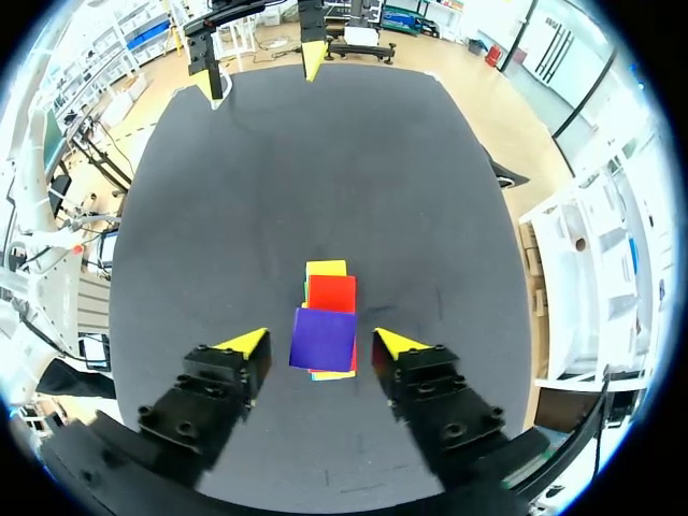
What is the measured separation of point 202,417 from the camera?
0.049 meters

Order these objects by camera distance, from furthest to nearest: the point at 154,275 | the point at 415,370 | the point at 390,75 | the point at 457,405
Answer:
the point at 390,75 > the point at 154,275 > the point at 415,370 > the point at 457,405

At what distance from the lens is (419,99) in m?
0.372

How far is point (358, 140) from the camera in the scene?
0.323 metres

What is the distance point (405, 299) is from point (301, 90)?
0.410 metres

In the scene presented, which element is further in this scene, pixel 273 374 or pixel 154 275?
pixel 154 275

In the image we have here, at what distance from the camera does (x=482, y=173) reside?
0.317 m

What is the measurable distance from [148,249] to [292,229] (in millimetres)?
226

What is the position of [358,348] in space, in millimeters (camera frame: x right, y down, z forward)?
(32, 109, 235)

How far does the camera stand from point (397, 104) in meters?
0.359

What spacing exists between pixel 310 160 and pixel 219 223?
15.3cm

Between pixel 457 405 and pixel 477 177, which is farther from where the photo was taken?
pixel 477 177

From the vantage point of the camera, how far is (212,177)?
0.297 m

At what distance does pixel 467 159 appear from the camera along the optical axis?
1.064 feet

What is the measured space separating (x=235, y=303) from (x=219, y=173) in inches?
7.62

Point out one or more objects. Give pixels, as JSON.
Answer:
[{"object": "purple cube", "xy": [325, 338]}]

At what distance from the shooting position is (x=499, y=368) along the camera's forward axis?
220 mm

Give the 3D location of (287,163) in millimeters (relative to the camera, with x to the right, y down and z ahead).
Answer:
(-60, -124, 305)
